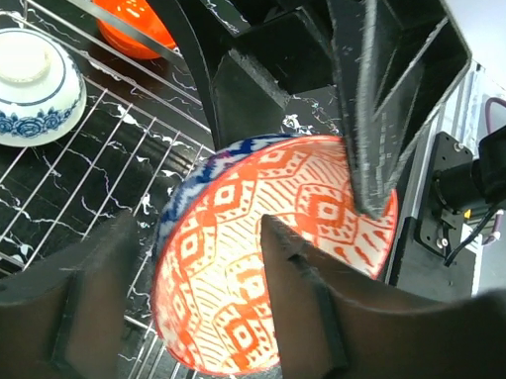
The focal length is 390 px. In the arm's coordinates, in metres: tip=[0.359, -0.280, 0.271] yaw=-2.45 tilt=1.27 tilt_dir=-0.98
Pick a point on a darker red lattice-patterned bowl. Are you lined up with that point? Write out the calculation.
Darker red lattice-patterned bowl: pixel (210, 297)
Going straight down, the gripper lands at: (188, 231)
Error right in the image ~ 0.016 m
Error up in the image ~ -0.025 m
Image right, in the arm's axes = (cos(yaw), sin(yaw)) = (cos(-2.45), sin(-2.45)) = (-0.770, -0.638)
Image up, in the arm's axes = (-sin(yaw), cos(yaw)) = (0.638, -0.770)
Move = error right * image right + error up * image up = 0.016 * (-0.770, -0.638) + (-0.025) * (0.638, -0.770) = (-0.028, 0.009) m
Target = tip + move = (0.359, -0.280) + (-0.028, 0.009) = (0.331, -0.271) m
Length of the move = sqrt((-0.028)**2 + 0.009**2) = 0.029 m
Lined up (within 0.02 m)? 0.029 >= 0.02, so no
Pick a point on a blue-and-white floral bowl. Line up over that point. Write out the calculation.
Blue-and-white floral bowl: pixel (19, 92)
Going straight down, the gripper lands at: (188, 231)
Error right in the image ~ -0.105 m
Error up in the image ~ 0.146 m
Image right, in the arm's axes = (cos(yaw), sin(yaw)) = (cos(-2.45), sin(-2.45)) = (-0.770, -0.638)
Image up, in the arm's axes = (-sin(yaw), cos(yaw)) = (0.638, -0.770)
Move = error right * image right + error up * image up = -0.105 * (-0.770, -0.638) + 0.146 * (0.638, -0.770) = (0.174, -0.045) m
Target = tip + move = (0.359, -0.280) + (0.174, -0.045) = (0.533, -0.325) m
Length of the move = sqrt(0.174**2 + (-0.045)**2) = 0.180 m
Already lined up (within 0.02 m)? 0.180 >= 0.02, so no
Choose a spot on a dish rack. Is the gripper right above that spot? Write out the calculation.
Dish rack: pixel (17, 204)
Going straight down, the gripper lands at: (188, 231)
Error right in the image ~ -0.100 m
Error up in the image ~ 0.072 m
Image right, in the arm's axes = (cos(yaw), sin(yaw)) = (cos(-2.45), sin(-2.45)) = (-0.770, -0.638)
Image up, in the arm's axes = (-sin(yaw), cos(yaw)) = (0.638, -0.770)
Move = error right * image right + error up * image up = -0.100 * (-0.770, -0.638) + 0.072 * (0.638, -0.770) = (0.123, 0.008) m
Target = tip + move = (0.359, -0.280) + (0.123, 0.008) = (0.482, -0.272) m
Length of the move = sqrt(0.123**2 + 0.008**2) = 0.123 m
Lined up (within 0.02 m)? 0.123 >= 0.02, so no
